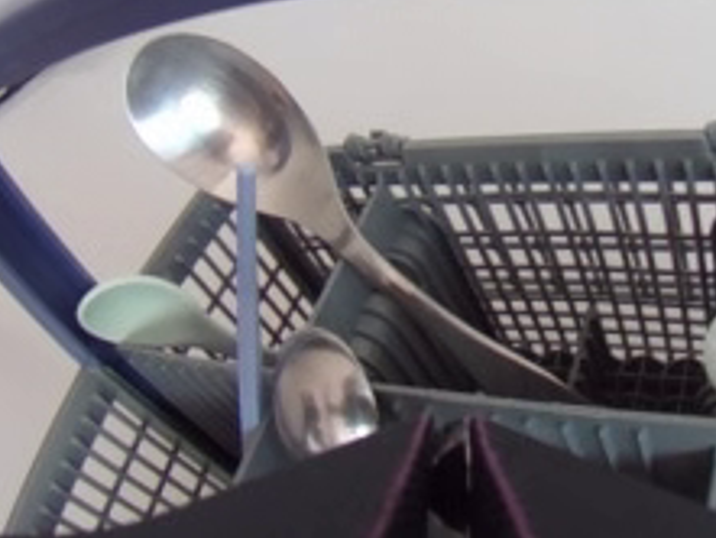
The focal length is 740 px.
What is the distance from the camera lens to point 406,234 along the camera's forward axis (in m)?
0.212

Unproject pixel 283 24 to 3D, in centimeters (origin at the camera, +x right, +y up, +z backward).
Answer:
(-6.5, 20.0, -58.4)

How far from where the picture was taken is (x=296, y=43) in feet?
1.799

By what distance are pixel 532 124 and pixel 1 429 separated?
1.160 feet

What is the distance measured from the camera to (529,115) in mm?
374

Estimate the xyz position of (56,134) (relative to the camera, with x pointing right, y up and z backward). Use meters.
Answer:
(-0.291, 0.124, -0.658)

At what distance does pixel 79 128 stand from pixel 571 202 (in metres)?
0.564

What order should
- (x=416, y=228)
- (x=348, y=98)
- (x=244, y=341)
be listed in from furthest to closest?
1. (x=348, y=98)
2. (x=416, y=228)
3. (x=244, y=341)

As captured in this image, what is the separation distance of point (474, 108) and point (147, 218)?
0.225 m

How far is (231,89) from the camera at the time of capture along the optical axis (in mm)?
186

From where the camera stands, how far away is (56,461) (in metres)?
0.173

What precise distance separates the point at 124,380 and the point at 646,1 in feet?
1.197

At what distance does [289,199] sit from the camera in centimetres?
19.2

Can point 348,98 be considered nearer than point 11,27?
No

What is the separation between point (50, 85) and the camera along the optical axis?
0.772m

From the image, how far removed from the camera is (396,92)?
443 millimetres

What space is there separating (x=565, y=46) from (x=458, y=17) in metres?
0.098

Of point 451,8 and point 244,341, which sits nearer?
point 244,341

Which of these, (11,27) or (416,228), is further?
(416,228)

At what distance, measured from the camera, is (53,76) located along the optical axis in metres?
0.792

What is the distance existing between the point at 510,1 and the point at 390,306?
0.340 m

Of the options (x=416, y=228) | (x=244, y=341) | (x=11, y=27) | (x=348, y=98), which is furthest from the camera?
(x=348, y=98)

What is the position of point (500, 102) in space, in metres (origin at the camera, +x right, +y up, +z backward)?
(0.077, 0.091, -0.391)
